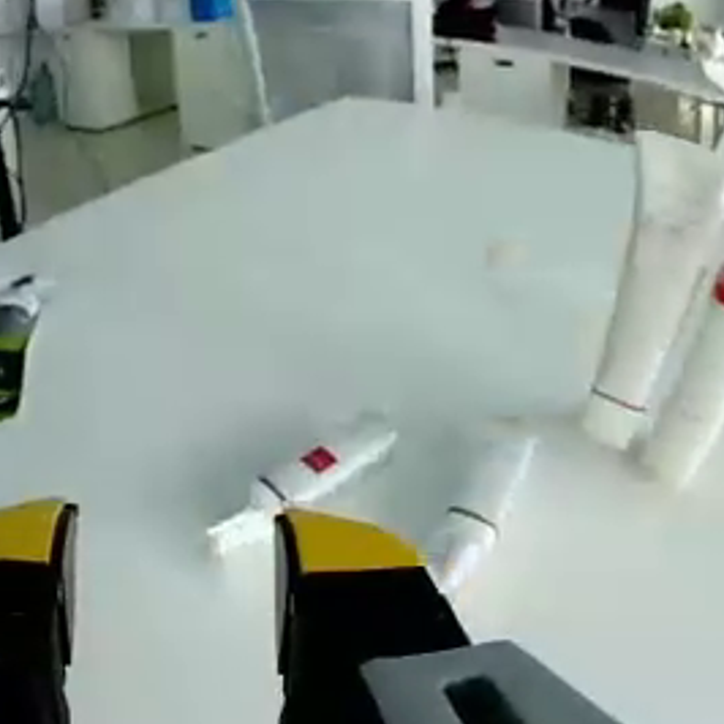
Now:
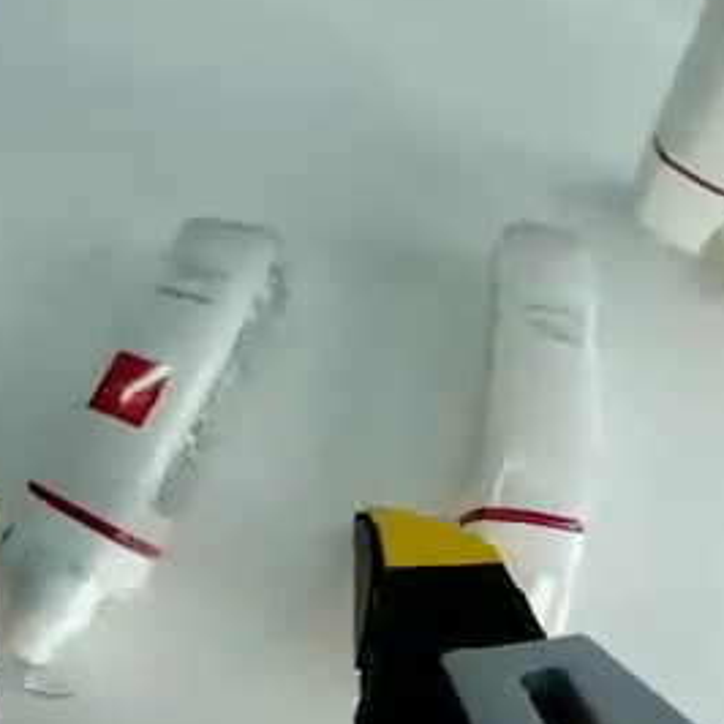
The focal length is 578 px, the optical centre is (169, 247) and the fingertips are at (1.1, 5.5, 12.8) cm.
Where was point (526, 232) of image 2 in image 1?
[497, 419]
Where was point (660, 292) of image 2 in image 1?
[586, 468]
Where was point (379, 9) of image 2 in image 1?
[468, 302]
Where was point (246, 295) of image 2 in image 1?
[373, 448]
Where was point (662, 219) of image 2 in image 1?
[597, 426]
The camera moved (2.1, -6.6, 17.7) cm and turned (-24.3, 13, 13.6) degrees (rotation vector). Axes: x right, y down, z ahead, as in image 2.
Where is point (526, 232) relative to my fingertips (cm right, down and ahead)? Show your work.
Same point in image 1: (497, 419)
Lens distortion: too large to triangulate
Estimated depth ≈ 13.4 cm
Right of the camera ≈ 9.6 cm
Down from the camera ≈ -0.4 cm
From the fingertips = (right, down, depth) - fingertips = (9.6, -0.4, 13.4) - (1.1, 5.5, 12.8) = (8.5, -5.9, 0.6) cm
Between the fingers? no
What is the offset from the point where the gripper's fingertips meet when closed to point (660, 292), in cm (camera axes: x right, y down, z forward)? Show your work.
Same point in image 1: (586, 468)
Lens distortion: too large to triangulate
Estimated depth ≈ 14.1 cm
Right of the camera ≈ 16.4 cm
Down from the camera ≈ 1.5 cm
From the fingertips = (right, down, depth) - fingertips = (16.4, 1.5, 14.1) - (1.1, 5.5, 12.8) = (15.3, -4.0, 1.3) cm
Between the fingers? no
